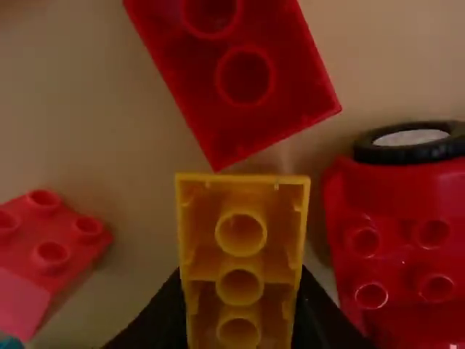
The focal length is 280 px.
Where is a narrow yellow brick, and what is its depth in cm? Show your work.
Location: (240, 233)
Endpoints: (179, 261), (302, 261)
Apparent size = 302 - 179 = 123 px
Physical size ≈ 3.1 cm
Distance from the camera = focal length · physical size / apparent size = 280 · 3.1 / 123 = 7.1 cm
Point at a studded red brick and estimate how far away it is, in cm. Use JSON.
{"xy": [54, 243], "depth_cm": 7.9}
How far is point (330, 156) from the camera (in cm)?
8.8
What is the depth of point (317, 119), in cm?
6.5
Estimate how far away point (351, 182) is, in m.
0.07
